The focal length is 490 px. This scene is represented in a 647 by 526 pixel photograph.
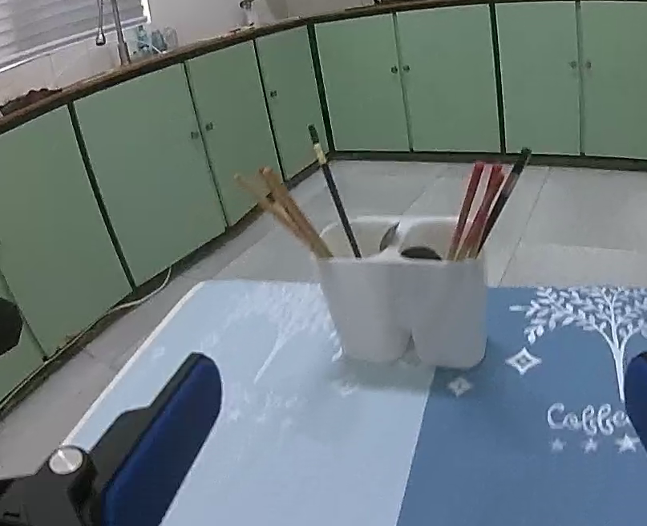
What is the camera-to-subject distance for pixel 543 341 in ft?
1.421

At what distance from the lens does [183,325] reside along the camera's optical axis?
1.966 ft

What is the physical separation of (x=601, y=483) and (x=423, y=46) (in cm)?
209.3

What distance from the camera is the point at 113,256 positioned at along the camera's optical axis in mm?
1609

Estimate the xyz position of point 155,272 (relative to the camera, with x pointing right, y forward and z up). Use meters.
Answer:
(-0.631, 1.760, -0.042)

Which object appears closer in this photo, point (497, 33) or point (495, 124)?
point (497, 33)

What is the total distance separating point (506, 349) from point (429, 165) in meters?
1.965

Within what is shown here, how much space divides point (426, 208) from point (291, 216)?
1.580 metres

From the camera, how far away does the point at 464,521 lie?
303 mm

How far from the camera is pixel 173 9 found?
7.212ft

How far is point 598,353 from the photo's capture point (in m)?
0.397

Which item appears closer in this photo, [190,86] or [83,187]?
[83,187]

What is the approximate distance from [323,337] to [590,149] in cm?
184.4

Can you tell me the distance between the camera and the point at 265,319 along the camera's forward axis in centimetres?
57.5

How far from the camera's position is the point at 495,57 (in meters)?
1.875

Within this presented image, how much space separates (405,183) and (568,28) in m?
0.988

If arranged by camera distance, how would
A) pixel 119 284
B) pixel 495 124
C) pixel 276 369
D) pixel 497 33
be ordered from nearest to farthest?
1. pixel 276 369
2. pixel 119 284
3. pixel 497 33
4. pixel 495 124

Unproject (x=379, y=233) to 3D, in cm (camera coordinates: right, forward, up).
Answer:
(5.2, 45.7, 2.7)

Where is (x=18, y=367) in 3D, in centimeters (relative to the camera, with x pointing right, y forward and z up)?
(-100.0, 133.7, -34.6)

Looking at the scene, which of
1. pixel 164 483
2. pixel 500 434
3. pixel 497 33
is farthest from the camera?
pixel 497 33

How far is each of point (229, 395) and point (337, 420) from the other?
121mm

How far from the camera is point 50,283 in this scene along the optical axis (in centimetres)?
141.7
